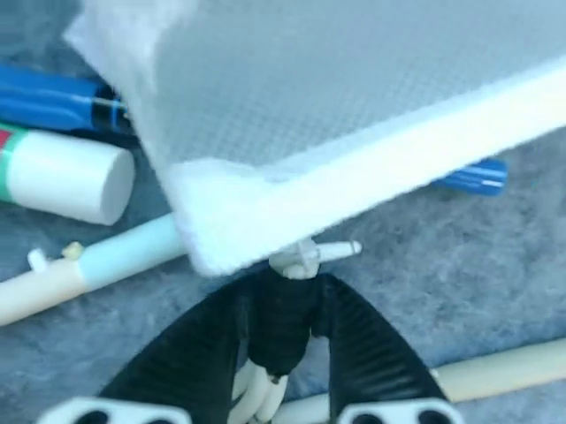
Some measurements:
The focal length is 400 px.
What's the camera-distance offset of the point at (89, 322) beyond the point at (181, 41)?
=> ~1.1 inches
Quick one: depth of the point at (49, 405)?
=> ~5.3 inches
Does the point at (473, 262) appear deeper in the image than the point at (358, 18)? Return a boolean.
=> True
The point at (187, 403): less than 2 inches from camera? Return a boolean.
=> False
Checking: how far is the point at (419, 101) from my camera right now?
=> ~3.8 inches
